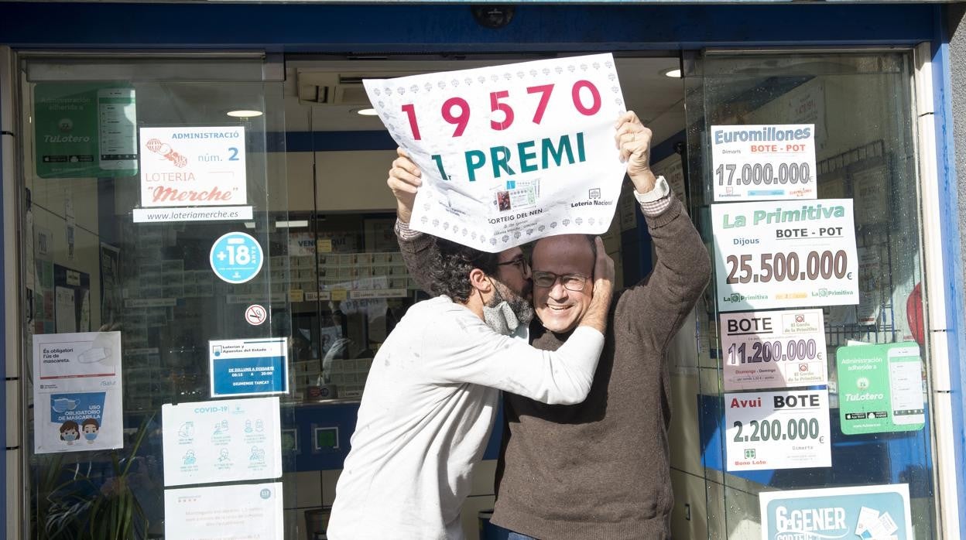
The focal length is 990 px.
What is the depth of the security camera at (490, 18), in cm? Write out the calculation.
Opposite edges: (470, 10), (515, 10)
True size ≈ 15.9 cm
Apparent size = 515 - 470 = 45 px
Distance from the camera = focal length · true size / apparent size = 990 · 15.9 / 45 = 349.8 cm
